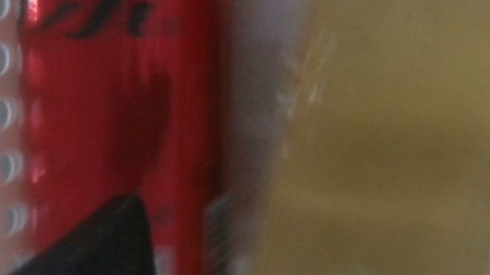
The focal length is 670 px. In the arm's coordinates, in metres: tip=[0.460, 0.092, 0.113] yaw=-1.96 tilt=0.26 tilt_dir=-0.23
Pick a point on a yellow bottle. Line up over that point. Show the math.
Yellow bottle: at (416, 109)
Spot straight below the gripper: (359, 165)
Offset right in the picture ~ 0.015 m
Offset up in the picture ~ 0.014 m
Picture right, in the arm's axes = (cos(yaw), sin(yaw)) = (cos(-1.96), sin(-1.96)) = (-0.379, -0.925)
Picture up, in the arm's axes = (-sin(yaw), cos(yaw)) = (0.925, -0.379)
Move = offset right * picture right + offset up * picture up = 0.015 * (-0.379, -0.925) + 0.014 * (0.925, -0.379) = (0.007, -0.019) m
Goal = tip + move = (0.460, 0.092) + (0.007, -0.019) = (0.467, 0.073) m
Length of the move = sqrt(0.007**2 + (-0.019)**2) = 0.02025 m
Already lined up (within 0.02 m)? 0.02025 >= 0.02, so no
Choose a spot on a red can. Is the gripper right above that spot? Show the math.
Red can: at (121, 52)
Spot straight below the gripper: (359, 165)
Offset right in the picture ~ -0.059 m
Offset up in the picture ~ 0.030 m
Picture right, in the arm's axes = (cos(yaw), sin(yaw)) = (cos(-1.96), sin(-1.96)) = (-0.379, -0.925)
Picture up, in the arm's axes = (-sin(yaw), cos(yaw)) = (0.925, -0.379)
Move = offset right * picture right + offset up * picture up = -0.059 * (-0.379, -0.925) + 0.030 * (0.925, -0.379) = (0.050, 0.043) m
Goal = tip + move = (0.460, 0.092) + (0.050, 0.043) = (0.510, 0.135) m
Length of the move = sqrt(0.050**2 + 0.043**2) = 0.066 m
Lined up (within 0.02 m)? 0.066 >= 0.02, so no
